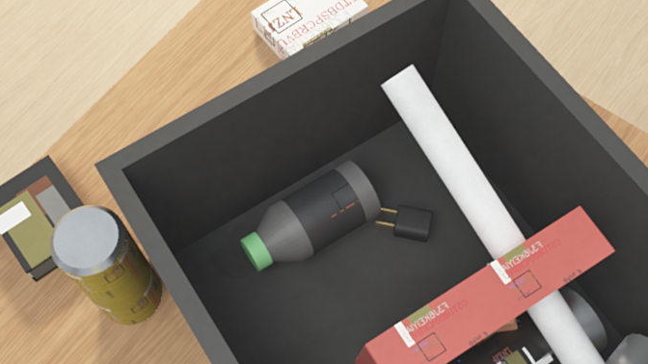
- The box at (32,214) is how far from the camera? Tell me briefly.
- Around 65.9 centimetres.
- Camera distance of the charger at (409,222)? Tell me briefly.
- The charger at (409,222) sits about 65.6 centimetres away.
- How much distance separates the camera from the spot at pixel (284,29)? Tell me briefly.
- Maybe 73.9 centimetres.
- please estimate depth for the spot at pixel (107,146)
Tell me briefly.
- 71.7 centimetres or so.
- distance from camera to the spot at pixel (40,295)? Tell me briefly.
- 65.6 centimetres, roughly.
